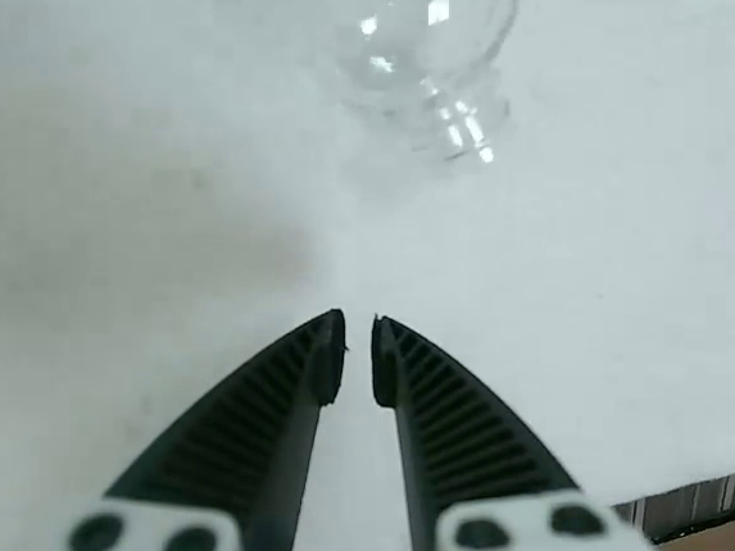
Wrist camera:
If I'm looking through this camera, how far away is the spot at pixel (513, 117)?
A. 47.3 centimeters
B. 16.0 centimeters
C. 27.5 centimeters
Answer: B. 16.0 centimeters
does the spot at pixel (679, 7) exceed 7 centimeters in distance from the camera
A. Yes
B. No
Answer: A. Yes
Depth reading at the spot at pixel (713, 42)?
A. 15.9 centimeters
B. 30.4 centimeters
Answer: A. 15.9 centimeters
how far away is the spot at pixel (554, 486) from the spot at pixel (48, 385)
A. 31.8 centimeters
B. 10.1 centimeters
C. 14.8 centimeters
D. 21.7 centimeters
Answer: C. 14.8 centimeters
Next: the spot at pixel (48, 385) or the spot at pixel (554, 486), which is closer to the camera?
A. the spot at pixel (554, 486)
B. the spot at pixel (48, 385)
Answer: A. the spot at pixel (554, 486)
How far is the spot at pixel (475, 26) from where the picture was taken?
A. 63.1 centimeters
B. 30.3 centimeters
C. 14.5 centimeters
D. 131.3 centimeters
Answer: C. 14.5 centimeters
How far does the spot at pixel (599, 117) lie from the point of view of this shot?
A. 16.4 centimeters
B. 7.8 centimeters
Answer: A. 16.4 centimeters
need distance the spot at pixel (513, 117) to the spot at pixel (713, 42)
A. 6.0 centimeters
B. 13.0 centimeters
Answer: A. 6.0 centimeters
